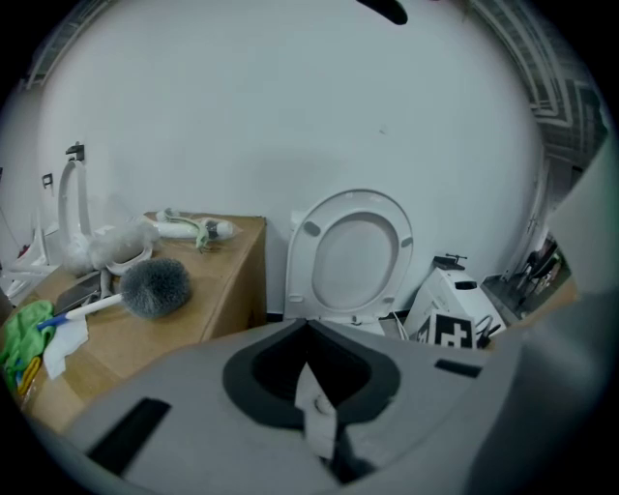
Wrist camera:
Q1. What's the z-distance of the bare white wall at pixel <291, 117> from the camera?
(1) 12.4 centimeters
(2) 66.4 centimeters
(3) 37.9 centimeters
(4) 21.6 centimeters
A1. (3) 37.9 centimeters

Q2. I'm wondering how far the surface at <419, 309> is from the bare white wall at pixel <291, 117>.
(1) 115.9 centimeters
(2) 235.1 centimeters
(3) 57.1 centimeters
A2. (1) 115.9 centimeters

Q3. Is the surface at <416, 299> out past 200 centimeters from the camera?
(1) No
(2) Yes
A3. (1) No

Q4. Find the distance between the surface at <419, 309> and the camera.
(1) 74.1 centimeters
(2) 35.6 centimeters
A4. (1) 74.1 centimeters

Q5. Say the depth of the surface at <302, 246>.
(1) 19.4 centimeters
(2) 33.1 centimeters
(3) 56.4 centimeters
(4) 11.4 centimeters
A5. (2) 33.1 centimeters

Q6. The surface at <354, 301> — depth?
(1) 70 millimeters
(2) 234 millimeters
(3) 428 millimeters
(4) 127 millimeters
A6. (3) 428 millimeters

